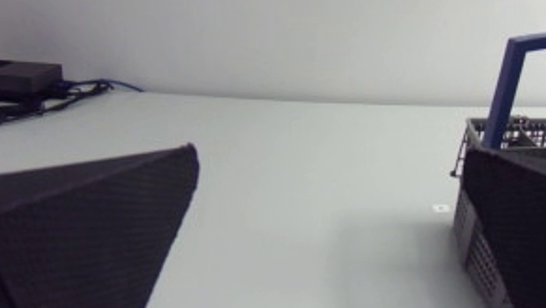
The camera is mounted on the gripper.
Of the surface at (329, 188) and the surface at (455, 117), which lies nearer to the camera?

The surface at (329, 188).

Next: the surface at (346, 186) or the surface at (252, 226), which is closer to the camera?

The surface at (252, 226).

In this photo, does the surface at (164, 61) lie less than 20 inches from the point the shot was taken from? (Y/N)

N.

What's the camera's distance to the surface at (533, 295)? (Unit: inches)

2.7 inches.

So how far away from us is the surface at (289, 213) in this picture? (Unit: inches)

17.7 inches.

